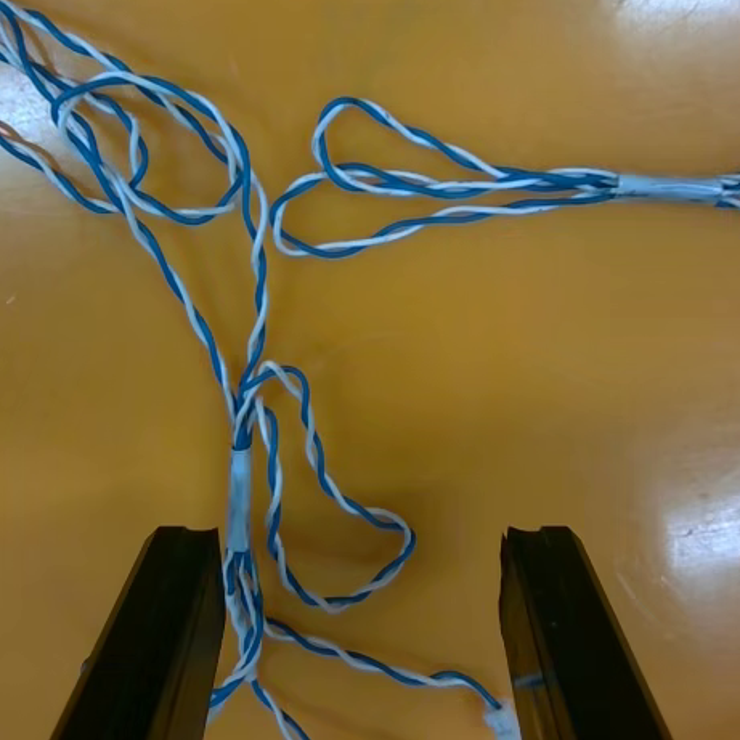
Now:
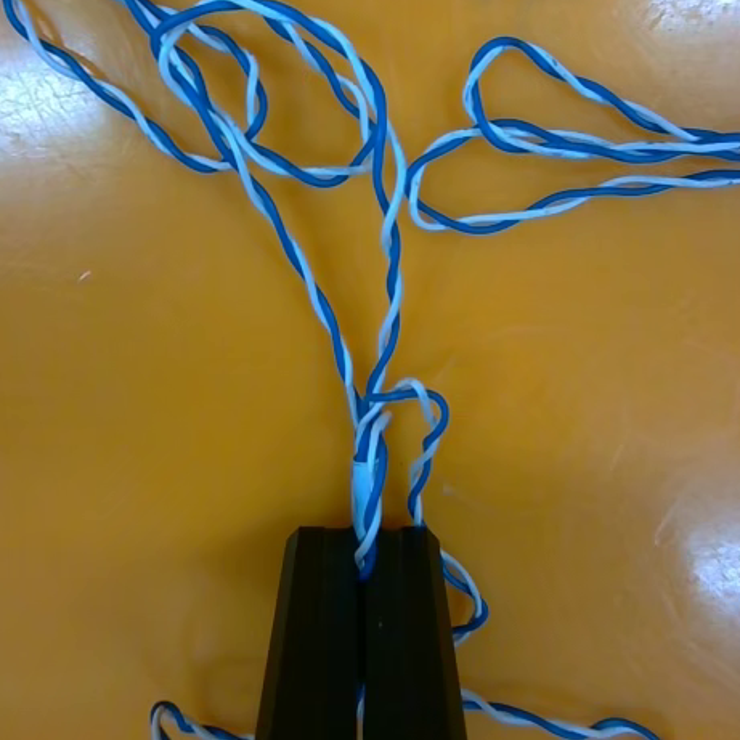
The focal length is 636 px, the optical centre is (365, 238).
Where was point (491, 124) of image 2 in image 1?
[336, 168]
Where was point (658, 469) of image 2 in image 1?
[500, 449]
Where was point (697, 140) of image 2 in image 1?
[506, 177]
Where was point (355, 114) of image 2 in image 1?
[225, 162]
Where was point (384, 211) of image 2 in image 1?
[253, 239]
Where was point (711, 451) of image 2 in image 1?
[543, 433]
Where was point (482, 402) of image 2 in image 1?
[347, 396]
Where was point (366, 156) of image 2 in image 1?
[231, 198]
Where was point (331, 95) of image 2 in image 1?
[205, 147]
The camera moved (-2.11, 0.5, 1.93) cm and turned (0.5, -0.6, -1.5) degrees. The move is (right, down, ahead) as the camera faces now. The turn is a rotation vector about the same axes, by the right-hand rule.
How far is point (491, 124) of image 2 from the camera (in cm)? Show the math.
In image 1: (336, 168)
Lens distortion: small
With the camera's turn undone = (336, 168) rotated by (-0.5, 0.6, 1.5) degrees = (344, 173)
Parallax in x = 344 - 491 = -147 px
Pixels from centre = 344 - 365 = -21 px
Depth = (focal length * move right - pixels from centre * move ahead) / parallax = (636 * (-2.11) - (-21) * 1.93) / (-147) = (-1341.96 - (-40.53)) / (-147) = -1301.43 / (-147) = 8.9 cm
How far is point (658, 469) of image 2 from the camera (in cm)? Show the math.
In image 1: (500, 449)
Lens distortion: small
With the camera's turn undone = (500, 449) rotated by (-0.5, 0.6, 1.5) degrees = (502, 459)
Parallax in x = 502 - 658 = -156 px
Pixels from centre = 502 - 365 = 137 px
Depth = (focal length * move right - pixels from centre * move ahead) / parallax = (636 * (-2.11) - 137 * 1.93) / (-156) = (-1341.96 - 264.41) / (-156) = -1606.37 / (-156) = 10.3 cm
